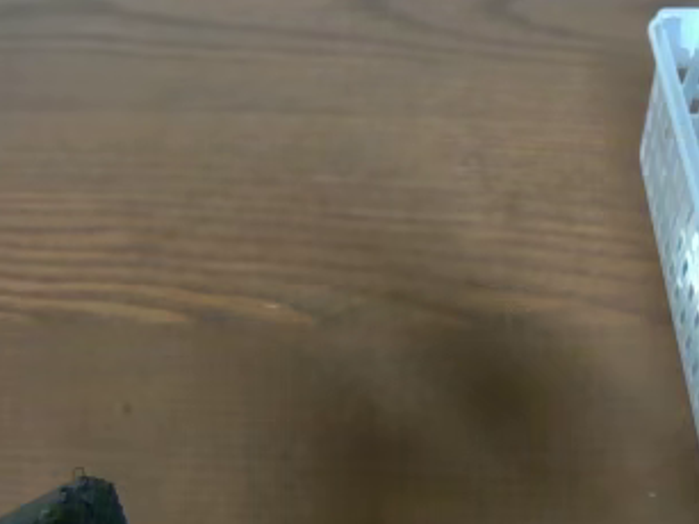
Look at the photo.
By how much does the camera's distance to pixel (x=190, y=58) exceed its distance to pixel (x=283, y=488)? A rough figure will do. approx. 17 cm
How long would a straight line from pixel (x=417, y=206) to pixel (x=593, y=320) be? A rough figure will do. approx. 11 cm
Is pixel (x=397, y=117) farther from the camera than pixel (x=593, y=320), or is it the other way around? pixel (x=397, y=117)
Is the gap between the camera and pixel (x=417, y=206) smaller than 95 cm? yes
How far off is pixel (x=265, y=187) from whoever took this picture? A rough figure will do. approx. 42 cm
